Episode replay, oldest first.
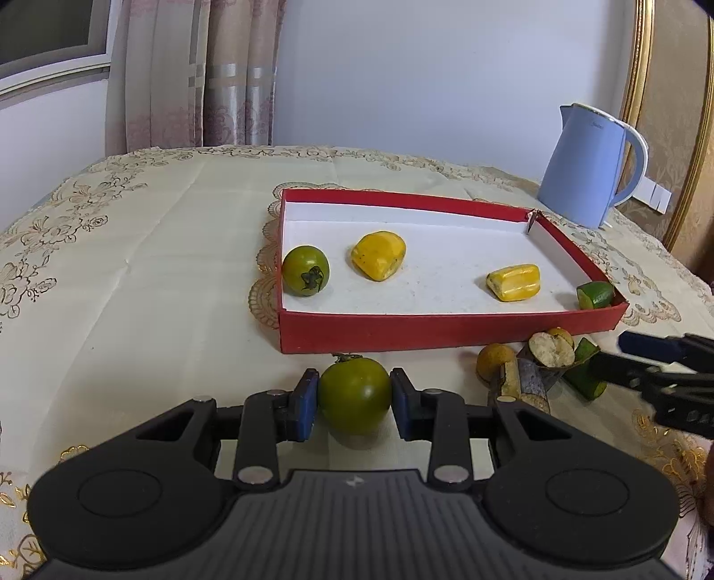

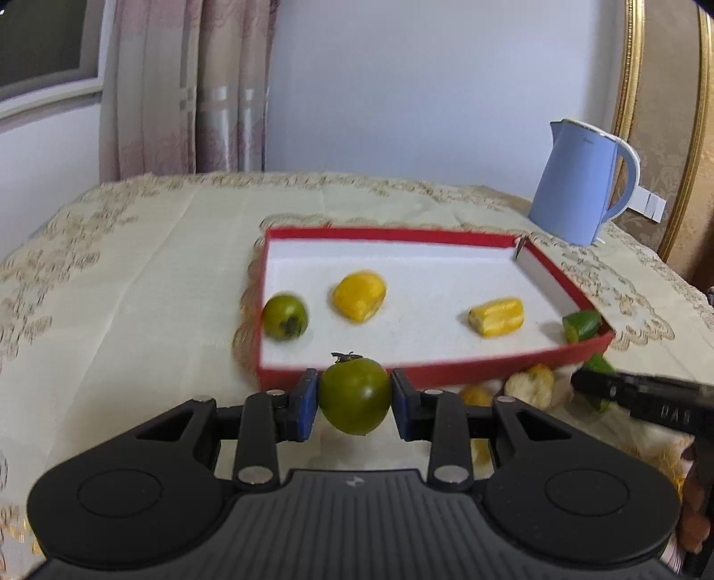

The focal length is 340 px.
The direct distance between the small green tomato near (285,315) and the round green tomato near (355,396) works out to 11.3 centimetres.
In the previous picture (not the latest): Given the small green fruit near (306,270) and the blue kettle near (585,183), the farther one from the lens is the blue kettle.
